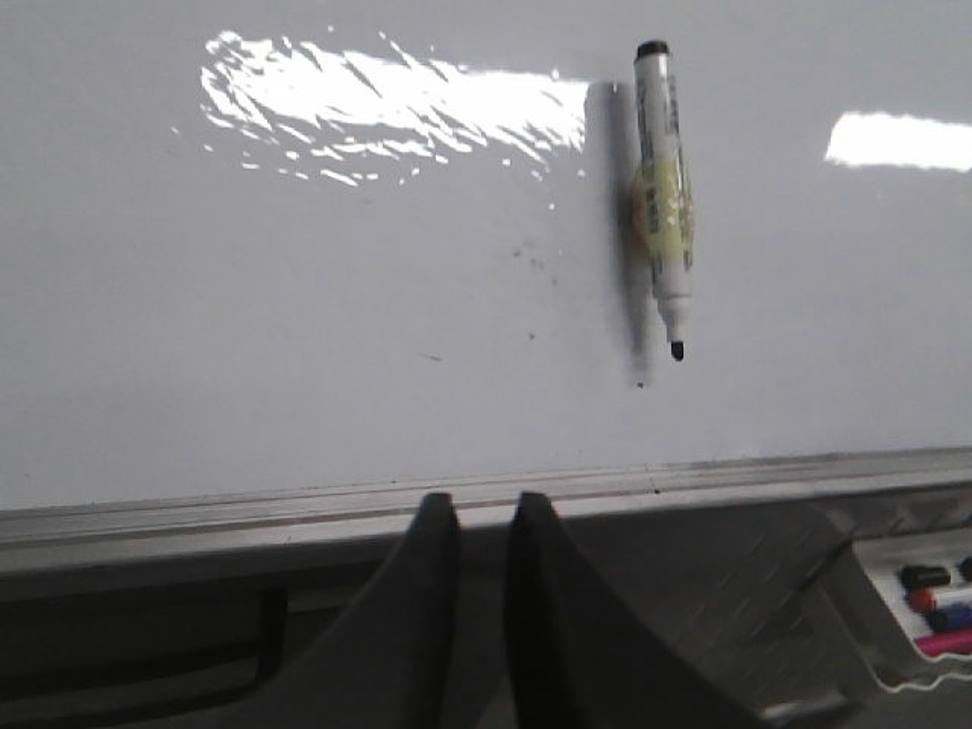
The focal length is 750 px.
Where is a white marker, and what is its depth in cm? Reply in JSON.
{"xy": [662, 193], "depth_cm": 29.0}
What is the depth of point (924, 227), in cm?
38.0
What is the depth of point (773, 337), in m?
0.338
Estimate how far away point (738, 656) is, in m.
0.073
